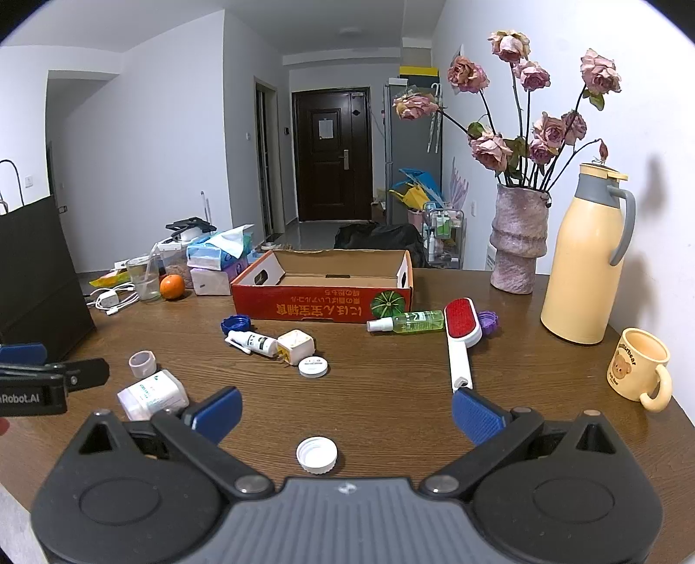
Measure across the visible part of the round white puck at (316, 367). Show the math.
Real size ≈ 4.2 cm
Edges: (298, 367), (328, 367)
Apparent size = 328 - 298 = 30 px
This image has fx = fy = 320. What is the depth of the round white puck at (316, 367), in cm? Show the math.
Depth = focal length * real size / apparent size = 320 * 4.2 / 30 = 44.8 cm
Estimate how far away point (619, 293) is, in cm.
52.6
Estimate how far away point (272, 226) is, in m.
4.045
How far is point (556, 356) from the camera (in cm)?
45.6
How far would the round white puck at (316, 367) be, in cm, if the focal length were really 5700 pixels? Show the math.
Depth = focal length * real size / apparent size = 5700 * 4.2 / 30 = 798.0 cm
